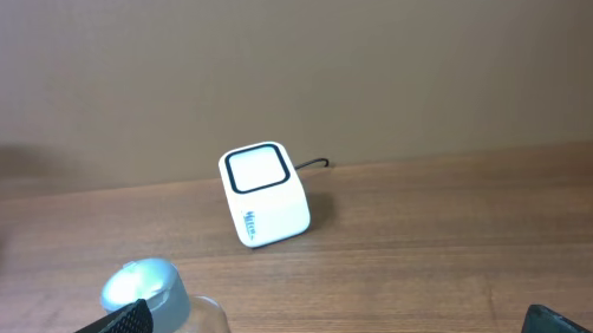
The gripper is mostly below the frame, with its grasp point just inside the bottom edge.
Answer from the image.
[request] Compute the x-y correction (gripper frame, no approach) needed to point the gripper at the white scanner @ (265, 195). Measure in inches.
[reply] It's 3.4 in left and 5.1 in down.
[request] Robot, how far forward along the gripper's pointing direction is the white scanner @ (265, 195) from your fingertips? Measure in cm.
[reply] About 33.1 cm along the axis.
